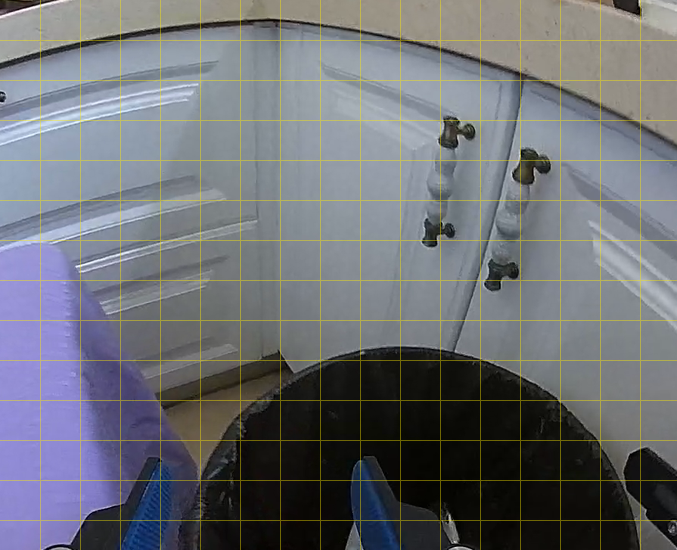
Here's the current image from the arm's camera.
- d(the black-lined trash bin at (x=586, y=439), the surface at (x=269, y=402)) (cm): 22
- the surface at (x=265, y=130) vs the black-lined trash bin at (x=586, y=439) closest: black-lined trash bin at (x=586, y=439)
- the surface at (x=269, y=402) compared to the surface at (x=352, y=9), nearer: surface at (x=269, y=402)
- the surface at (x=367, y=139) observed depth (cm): 49
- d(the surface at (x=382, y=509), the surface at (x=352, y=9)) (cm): 44
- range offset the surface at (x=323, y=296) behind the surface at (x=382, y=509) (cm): 59
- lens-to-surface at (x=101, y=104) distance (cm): 51
